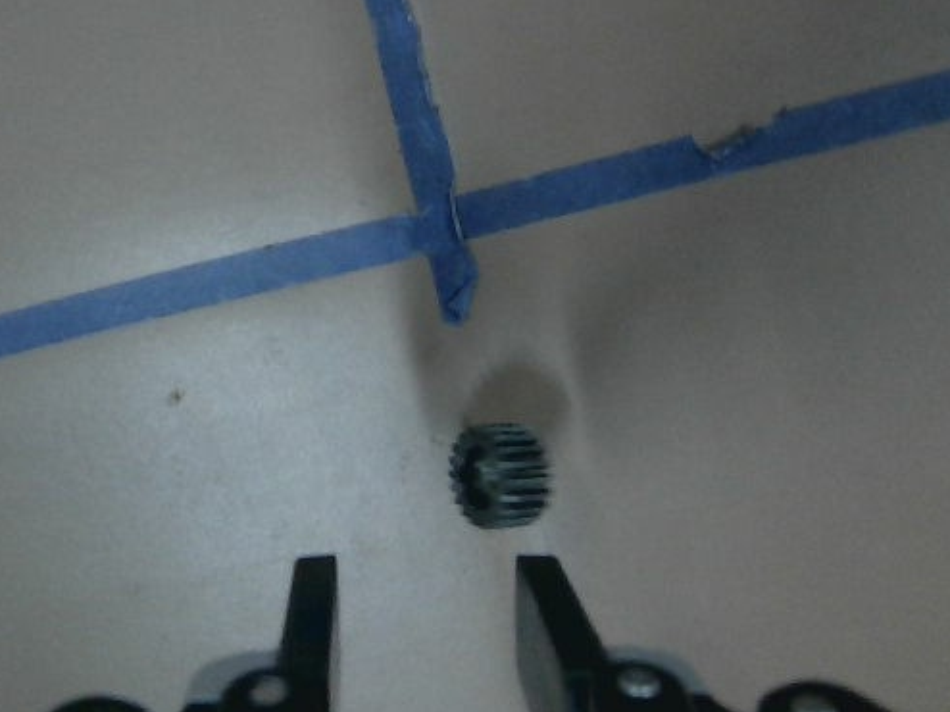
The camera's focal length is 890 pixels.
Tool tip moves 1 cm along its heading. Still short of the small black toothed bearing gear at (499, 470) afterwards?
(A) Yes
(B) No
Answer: (A)
